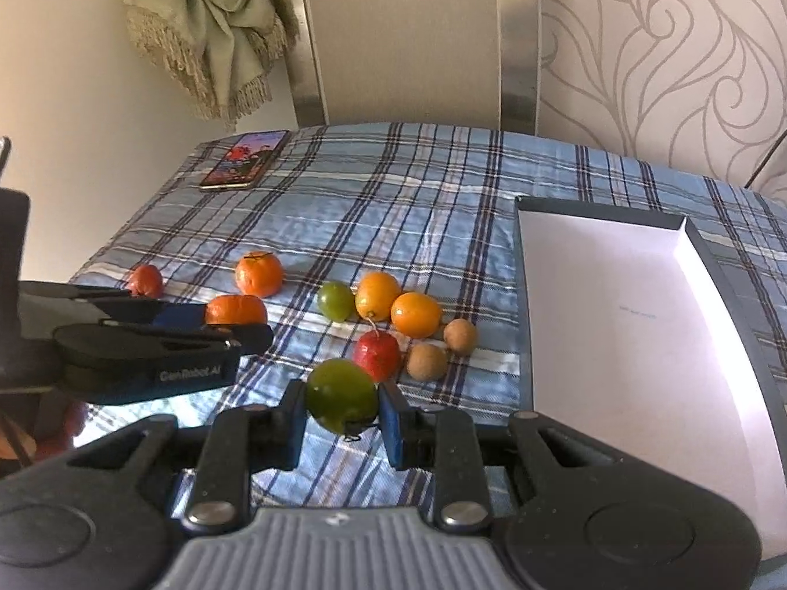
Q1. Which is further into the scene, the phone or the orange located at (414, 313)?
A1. the phone

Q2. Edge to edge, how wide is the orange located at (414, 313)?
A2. around 34 millimetres

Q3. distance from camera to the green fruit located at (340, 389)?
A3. around 136 millimetres

